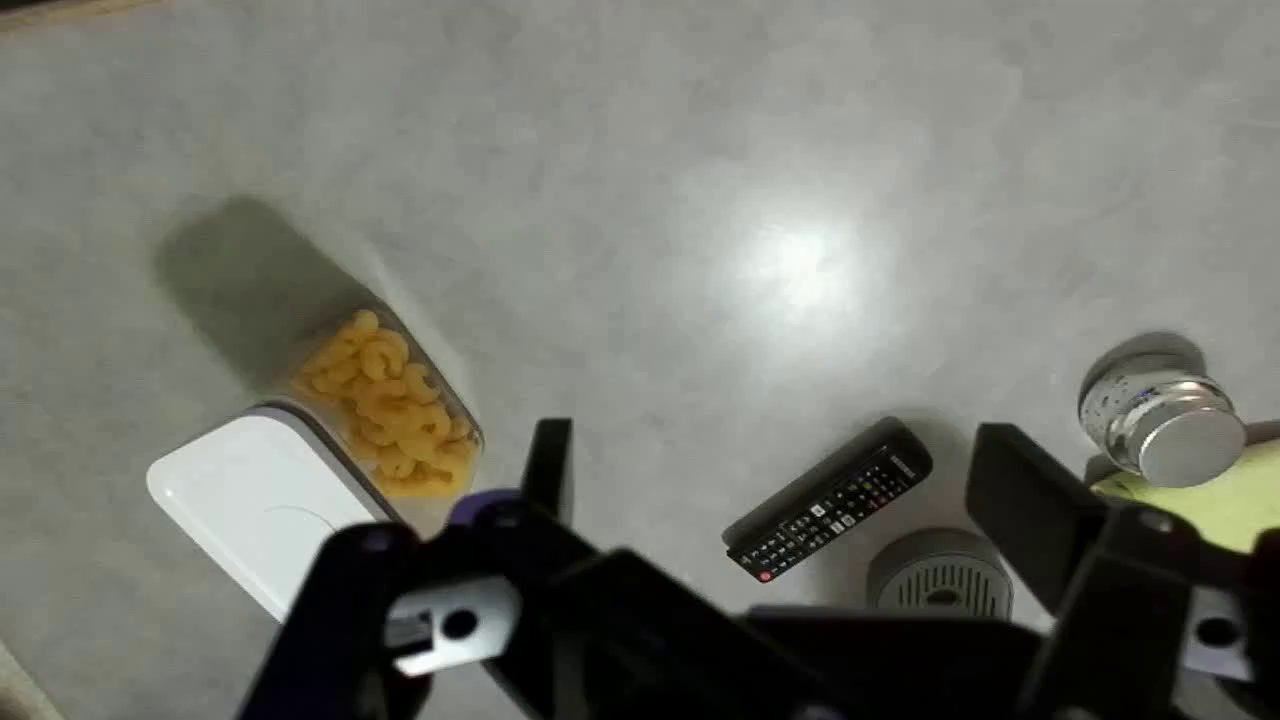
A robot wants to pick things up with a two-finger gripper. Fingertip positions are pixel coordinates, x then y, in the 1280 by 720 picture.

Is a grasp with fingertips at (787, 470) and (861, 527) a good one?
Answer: Yes

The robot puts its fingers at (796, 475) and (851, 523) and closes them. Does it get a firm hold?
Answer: Yes

